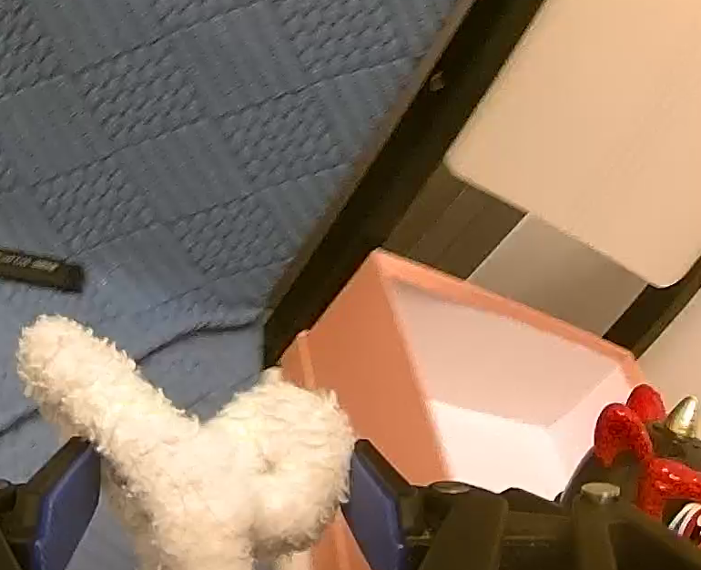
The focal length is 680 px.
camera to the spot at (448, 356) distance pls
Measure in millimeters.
569 mm
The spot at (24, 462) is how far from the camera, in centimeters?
35.9 cm
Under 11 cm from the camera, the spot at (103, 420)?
nope
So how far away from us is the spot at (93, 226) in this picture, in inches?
17.6 in
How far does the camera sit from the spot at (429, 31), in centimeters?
39.1 cm
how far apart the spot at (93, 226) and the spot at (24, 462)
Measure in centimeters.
16.9 cm
